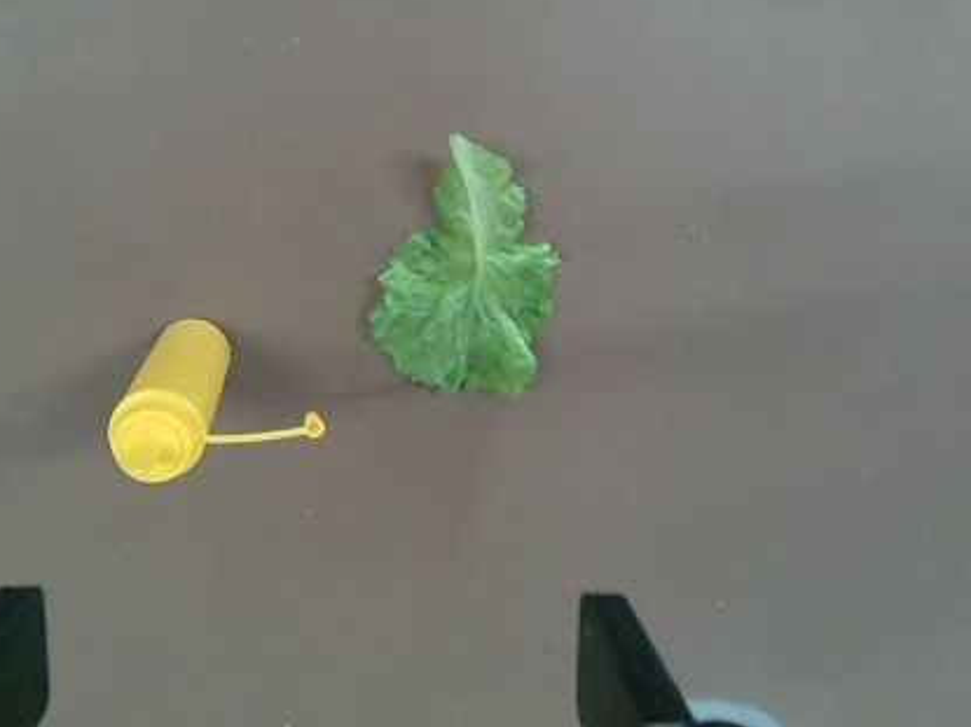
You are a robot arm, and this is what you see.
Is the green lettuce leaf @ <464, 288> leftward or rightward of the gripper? right
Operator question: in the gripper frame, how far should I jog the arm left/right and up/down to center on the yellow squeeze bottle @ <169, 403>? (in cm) 8.8cm left; 3.0cm down
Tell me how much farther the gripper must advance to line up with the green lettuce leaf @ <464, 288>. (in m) 0.406m
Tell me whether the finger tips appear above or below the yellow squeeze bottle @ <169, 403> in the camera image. below
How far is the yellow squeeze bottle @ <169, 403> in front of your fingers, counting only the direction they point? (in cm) 27.3cm
